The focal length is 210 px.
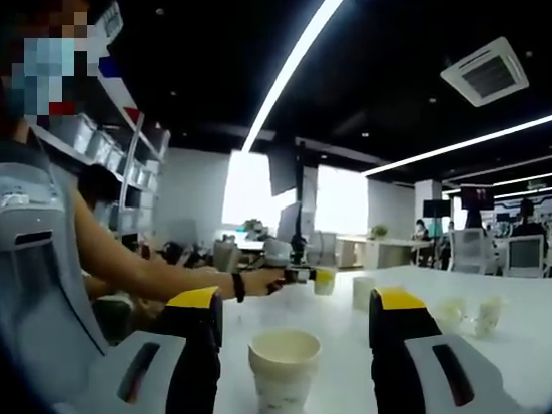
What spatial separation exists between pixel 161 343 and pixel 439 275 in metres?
1.18

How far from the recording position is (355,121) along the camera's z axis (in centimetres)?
333.1

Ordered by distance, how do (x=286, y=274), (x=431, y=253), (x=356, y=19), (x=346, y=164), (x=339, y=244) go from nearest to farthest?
(x=286, y=274), (x=356, y=19), (x=431, y=253), (x=339, y=244), (x=346, y=164)

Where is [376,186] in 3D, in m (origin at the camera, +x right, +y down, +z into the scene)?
(3.095, -0.601, 6.047)

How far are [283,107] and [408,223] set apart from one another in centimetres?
560.3

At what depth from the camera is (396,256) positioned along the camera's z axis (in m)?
3.86

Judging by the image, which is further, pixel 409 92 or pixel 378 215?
pixel 378 215

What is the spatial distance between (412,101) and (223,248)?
3245 millimetres

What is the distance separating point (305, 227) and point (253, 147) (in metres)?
2.39

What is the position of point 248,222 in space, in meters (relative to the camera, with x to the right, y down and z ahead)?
(-0.418, 0.232, 3.263)

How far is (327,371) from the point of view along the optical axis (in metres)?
0.25

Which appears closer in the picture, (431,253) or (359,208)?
(431,253)

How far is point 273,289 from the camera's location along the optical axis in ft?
1.72

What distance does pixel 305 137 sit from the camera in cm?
435.4

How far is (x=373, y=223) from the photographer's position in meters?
5.85

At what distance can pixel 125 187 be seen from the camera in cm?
180.1

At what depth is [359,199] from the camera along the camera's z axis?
19.606 feet

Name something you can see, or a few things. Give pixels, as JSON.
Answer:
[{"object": "counter", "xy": [543, 332]}]
